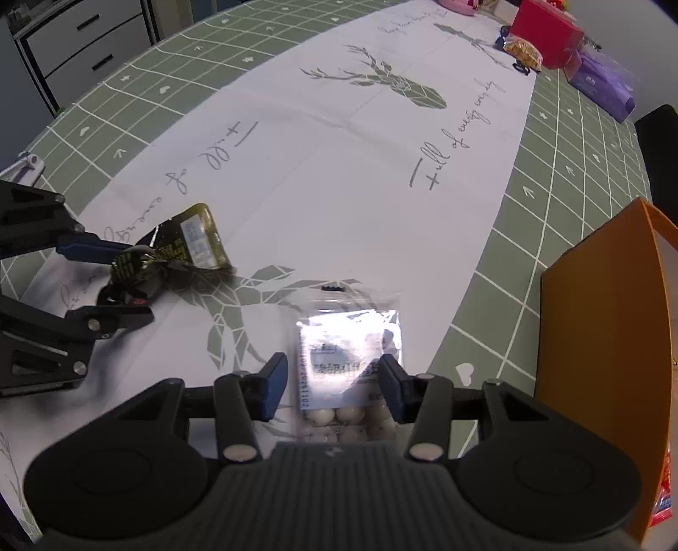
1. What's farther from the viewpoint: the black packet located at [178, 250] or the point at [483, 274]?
the point at [483, 274]
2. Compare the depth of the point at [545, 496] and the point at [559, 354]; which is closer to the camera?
the point at [545, 496]
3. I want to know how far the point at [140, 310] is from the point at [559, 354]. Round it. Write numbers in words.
twenty-seven centimetres
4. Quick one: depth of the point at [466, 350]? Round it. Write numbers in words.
nineteen centimetres
